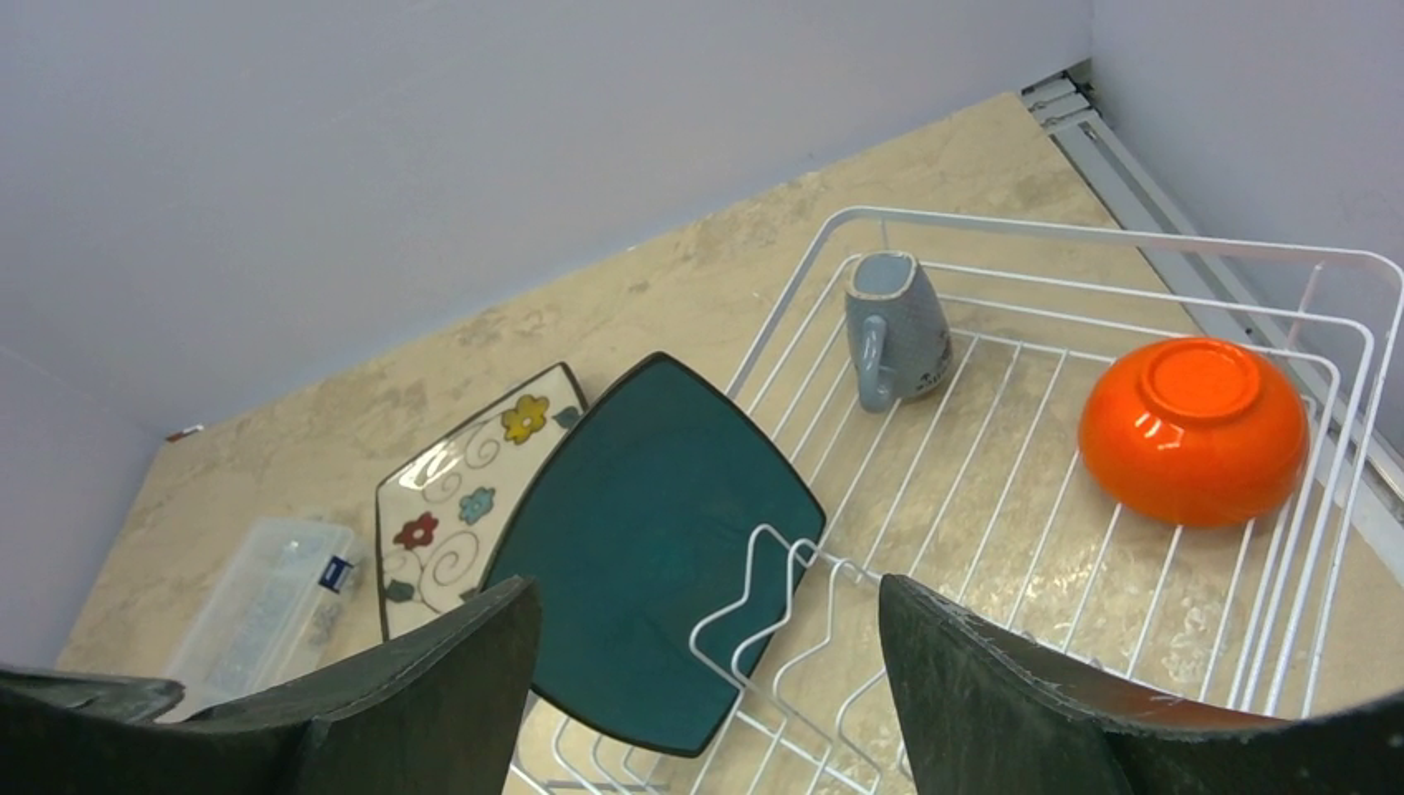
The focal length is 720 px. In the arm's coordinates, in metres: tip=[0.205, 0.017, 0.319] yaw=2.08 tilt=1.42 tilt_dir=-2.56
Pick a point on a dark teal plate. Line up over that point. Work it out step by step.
Dark teal plate: pixel (656, 489)
Going straight down, the gripper lands: below the picture
Offset right in the picture ~ -0.101 m
Offset up in the picture ~ 0.142 m
Picture right, in the arm's axes = (cos(yaw), sin(yaw)) = (cos(2.08), sin(2.08)) = (-0.487, 0.873)
Picture up, in the arm's axes = (-sin(yaw), cos(yaw)) = (-0.873, -0.487)
Move = offset right * picture right + offset up * picture up = -0.101 * (-0.487, 0.873) + 0.142 * (-0.873, -0.487) = (-0.075, -0.157) m
Target = tip + move = (0.205, 0.017) + (-0.075, -0.157) = (0.130, -0.140) m
Distance to move = sqrt((-0.075)**2 + (-0.157)**2) = 0.174 m
Lined up to begin with (within 0.02 m)? 0.174 >= 0.02, so no
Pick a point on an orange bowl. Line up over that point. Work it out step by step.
Orange bowl: pixel (1191, 431)
Going straight down, the gripper lands: below the picture
Offset right in the picture ~ 0.164 m
Offset up in the picture ~ 0.147 m
Picture right, in the arm's axes = (cos(yaw), sin(yaw)) = (cos(2.08), sin(2.08)) = (-0.487, 0.873)
Picture up, in the arm's axes = (-sin(yaw), cos(yaw)) = (-0.873, -0.487)
Move = offset right * picture right + offset up * picture up = 0.164 * (-0.487, 0.873) + 0.147 * (-0.873, -0.487) = (-0.208, 0.072) m
Target = tip + move = (0.205, 0.017) + (-0.208, 0.072) = (-0.003, 0.089) m
Distance to move = sqrt((-0.208)**2 + 0.072**2) = 0.220 m
Lined up to begin with (within 0.02 m)? 0.220 >= 0.02, so no
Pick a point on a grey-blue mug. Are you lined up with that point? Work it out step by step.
Grey-blue mug: pixel (899, 332)
Going straight down, the gripper lands: below the picture
Offset right in the picture ~ 0.038 m
Offset up in the picture ~ 0.253 m
Picture right, in the arm's axes = (cos(yaw), sin(yaw)) = (cos(2.08), sin(2.08)) = (-0.487, 0.873)
Picture up, in the arm's axes = (-sin(yaw), cos(yaw)) = (-0.873, -0.487)
Move = offset right * picture right + offset up * picture up = 0.038 * (-0.487, 0.873) + 0.253 * (-0.873, -0.487) = (-0.239, -0.090) m
Target = tip + move = (0.205, 0.017) + (-0.239, -0.090) = (-0.034, -0.073) m
Distance to move = sqrt((-0.239)**2 + (-0.090)**2) = 0.255 m
Lined up (within 0.02 m)? 0.255 >= 0.02, so no
